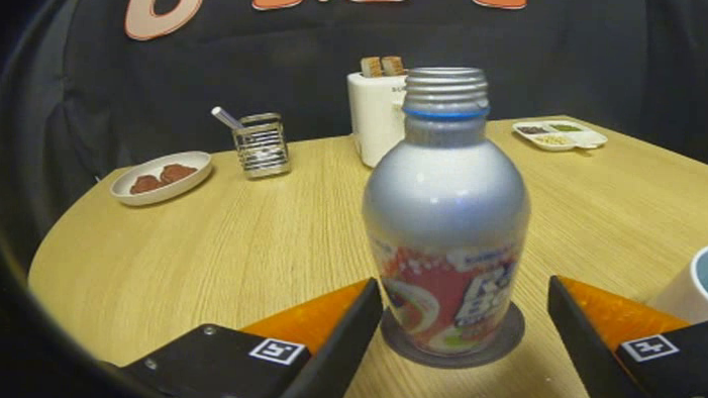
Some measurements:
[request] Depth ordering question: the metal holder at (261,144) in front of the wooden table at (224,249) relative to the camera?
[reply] no
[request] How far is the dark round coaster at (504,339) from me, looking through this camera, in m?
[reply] 0.159 m, roughly.
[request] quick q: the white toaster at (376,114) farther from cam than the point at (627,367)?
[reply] yes
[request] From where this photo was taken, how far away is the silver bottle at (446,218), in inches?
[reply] Somewhere near 3.9 in.
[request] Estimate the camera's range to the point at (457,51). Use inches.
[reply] I'd estimate 22.9 in.
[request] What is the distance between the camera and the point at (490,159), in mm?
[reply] About 103 mm from the camera.
